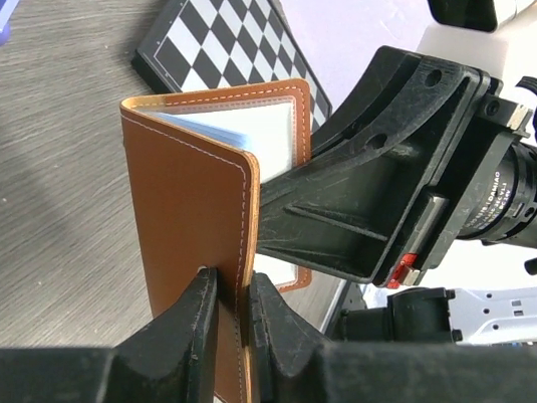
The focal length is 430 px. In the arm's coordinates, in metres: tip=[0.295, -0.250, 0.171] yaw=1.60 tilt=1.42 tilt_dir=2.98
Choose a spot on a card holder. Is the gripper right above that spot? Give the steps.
Card holder: pixel (195, 174)
Where the gripper would land: (3, 333)
Offset right in the image ≈ -0.030 m, after correcting for the viewing angle (in raw pixels, the point is right of the landing spot)
Offset up in the image ≈ 0.022 m
Image right, in the arm's axes = (cos(yaw), sin(yaw)) = (cos(1.60), sin(1.60)) = (-0.029, 1.000)
Image up, in the arm's axes = (-sin(yaw), cos(yaw)) = (-1.000, -0.029)
Move = offset right × image right + offset up × image up = -0.030 × (-0.029, 1.000) + 0.022 × (-1.000, -0.029) = (-0.021, -0.031) m
New position = tip + move = (0.295, -0.250) + (-0.021, -0.031) = (0.274, -0.281) m
Length of the move = √((-0.021)² + (-0.031)²) = 0.037 m
Lined up (within 0.02 m)? 0.037 ≥ 0.02, so no
